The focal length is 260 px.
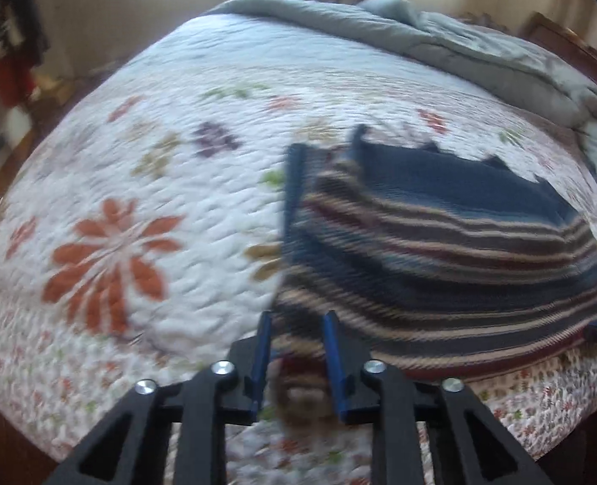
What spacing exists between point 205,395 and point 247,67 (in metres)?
0.671

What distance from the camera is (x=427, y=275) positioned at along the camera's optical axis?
19.4 cm

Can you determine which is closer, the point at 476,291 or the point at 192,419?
the point at 192,419

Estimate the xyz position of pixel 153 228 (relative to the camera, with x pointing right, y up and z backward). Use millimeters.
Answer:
(-144, 15, -229)

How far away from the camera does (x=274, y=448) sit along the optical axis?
140mm

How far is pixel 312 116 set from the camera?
373 mm

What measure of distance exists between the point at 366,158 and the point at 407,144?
5.13 inches

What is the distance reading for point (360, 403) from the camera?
0.215ft

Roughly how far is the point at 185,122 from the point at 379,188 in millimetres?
305

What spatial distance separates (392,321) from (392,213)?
9.7 cm

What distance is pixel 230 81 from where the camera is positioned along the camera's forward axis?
0.463m

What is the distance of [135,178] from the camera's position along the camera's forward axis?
271 millimetres

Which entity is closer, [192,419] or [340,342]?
[192,419]

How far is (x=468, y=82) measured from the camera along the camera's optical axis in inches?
23.60

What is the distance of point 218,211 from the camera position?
24.8 cm

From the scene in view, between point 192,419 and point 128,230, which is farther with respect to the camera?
point 128,230

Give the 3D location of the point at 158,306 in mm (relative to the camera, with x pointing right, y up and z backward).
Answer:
(-116, -52, -187)

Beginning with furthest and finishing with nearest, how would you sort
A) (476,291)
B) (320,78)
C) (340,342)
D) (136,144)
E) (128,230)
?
(320,78)
(136,144)
(128,230)
(476,291)
(340,342)

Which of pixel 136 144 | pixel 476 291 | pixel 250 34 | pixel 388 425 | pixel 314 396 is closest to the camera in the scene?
pixel 388 425

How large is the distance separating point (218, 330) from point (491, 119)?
713 millimetres

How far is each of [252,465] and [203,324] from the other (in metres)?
0.115

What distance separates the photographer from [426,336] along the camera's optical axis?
18.1 cm

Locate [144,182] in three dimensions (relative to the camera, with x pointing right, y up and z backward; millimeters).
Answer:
(-184, 73, -267)
